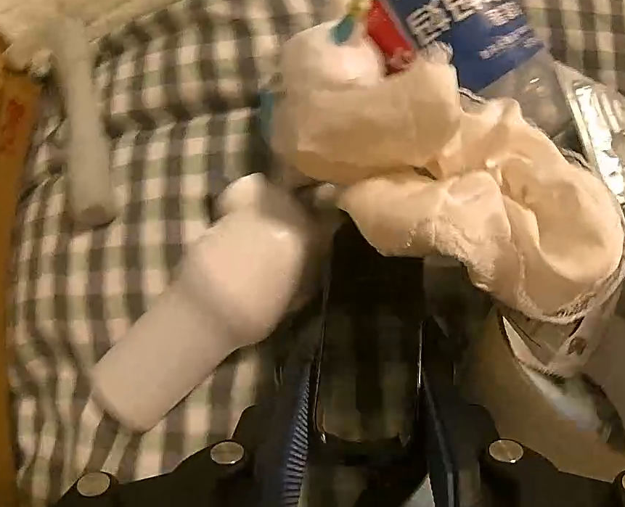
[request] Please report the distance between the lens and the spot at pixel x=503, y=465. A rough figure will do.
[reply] 69 millimetres or so.
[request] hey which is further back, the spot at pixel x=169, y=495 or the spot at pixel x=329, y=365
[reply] The spot at pixel x=329, y=365, I'd say.
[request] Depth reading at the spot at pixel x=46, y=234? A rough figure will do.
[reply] Roughly 182 millimetres.
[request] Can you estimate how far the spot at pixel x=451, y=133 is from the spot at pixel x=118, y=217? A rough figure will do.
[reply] About 139 millimetres.
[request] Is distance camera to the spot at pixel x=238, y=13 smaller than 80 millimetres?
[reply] no
